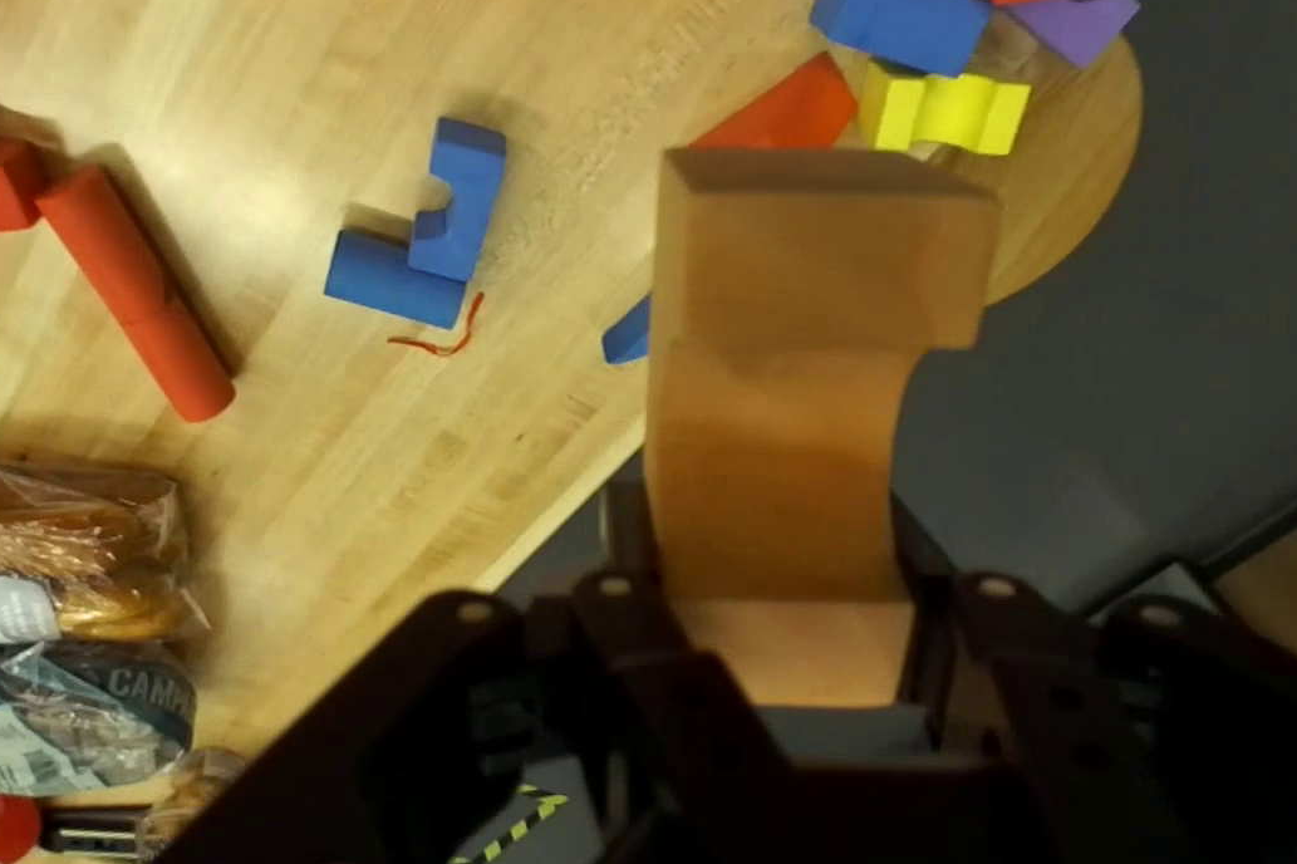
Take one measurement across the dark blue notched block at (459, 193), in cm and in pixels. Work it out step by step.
Actual span: about 8.2 cm
Opposite edges: (441, 275), (475, 126)
Span in pixels = sqrt((475 - 441)^2 + (275 - 126)^2) = 153 px
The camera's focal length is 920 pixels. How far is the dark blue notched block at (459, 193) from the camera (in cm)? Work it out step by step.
Distance from the camera = focal length * actual span / span in pixels = 920 * 8.2 / 153 = 49.3 cm
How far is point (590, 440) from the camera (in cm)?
64.5
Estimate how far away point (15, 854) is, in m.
0.843
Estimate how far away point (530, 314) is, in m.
0.582
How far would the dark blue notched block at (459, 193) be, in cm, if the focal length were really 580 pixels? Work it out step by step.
Distance from the camera = focal length * actual span / span in pixels = 580 * 8.2 / 153 = 31.1 cm
